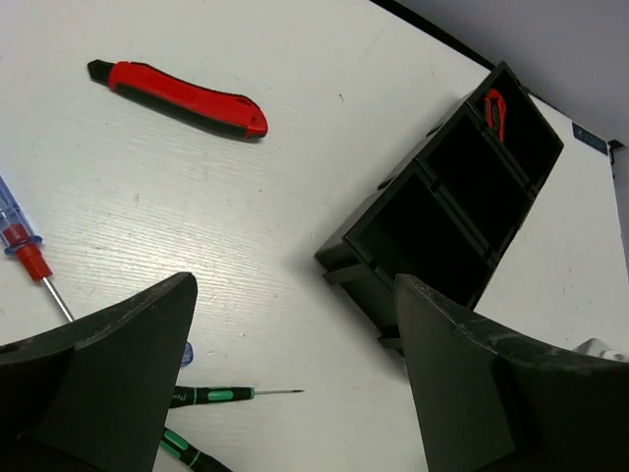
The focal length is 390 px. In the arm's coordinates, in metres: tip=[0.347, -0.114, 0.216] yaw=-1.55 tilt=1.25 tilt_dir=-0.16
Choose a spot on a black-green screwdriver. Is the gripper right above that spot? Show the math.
Black-green screwdriver: pixel (221, 396)
Spot straight below the gripper: (185, 326)
Offset right in the image: about 0.032 m
Offset up in the image: about -0.056 m
Image right, in the arm's axes = (cos(yaw), sin(yaw)) = (cos(-1.55), sin(-1.55)) = (0.021, -1.000)
Image up, in the arm's axes = (-sin(yaw), cos(yaw)) = (1.000, 0.021)
Move = offset right * image right + offset up * image up = 0.032 * (0.021, -1.000) + (-0.056) * (1.000, 0.021) = (-0.055, -0.033) m
Target = tip + move = (0.347, -0.114) + (-0.055, -0.033) = (0.292, -0.147) m
Distance to move = sqrt((-0.055)^2 + (-0.033)^2) = 0.064 m
Lined up (within 0.02 m)? 0.064 >= 0.02, so no
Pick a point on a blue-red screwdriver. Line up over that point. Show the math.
Blue-red screwdriver: pixel (25, 247)
Spot straight below the gripper: (185, 326)
Offset right in the image: about -0.119 m
Offset up in the image: about 0.047 m
Image right, in the arm's axes = (cos(yaw), sin(yaw)) = (cos(-1.55), sin(-1.55)) = (0.021, -1.000)
Image up, in the arm's axes = (-sin(yaw), cos(yaw)) = (1.000, 0.021)
Move = offset right * image right + offset up * image up = -0.119 * (0.021, -1.000) + 0.047 * (1.000, 0.021) = (0.045, 0.120) m
Target = tip + move = (0.347, -0.114) + (0.045, 0.120) = (0.392, 0.006) m
Distance to move = sqrt(0.045^2 + 0.120^2) = 0.128 m
Lined up to begin with (within 0.02 m)? 0.128 >= 0.02, so no
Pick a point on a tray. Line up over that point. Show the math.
Tray: pixel (346, 258)
Spot straight below the gripper: (185, 326)
Offset right in the image: about 0.120 m
Offset up in the image: about 0.060 m
Image right, in the arm's axes = (cos(yaw), sin(yaw)) = (cos(-1.55), sin(-1.55)) = (0.021, -1.000)
Image up, in the arm's axes = (-sin(yaw), cos(yaw)) = (1.000, 0.021)
Move = offset right * image right + offset up * image up = 0.120 * (0.021, -1.000) + 0.060 * (1.000, 0.021) = (0.063, -0.119) m
Target = tip + move = (0.347, -0.114) + (0.063, -0.119) = (0.410, -0.233) m
Distance to move = sqrt(0.063^2 + (-0.119)^2) = 0.135 m
Lined up to begin with (within 0.02 m)? 0.135 >= 0.02, so no
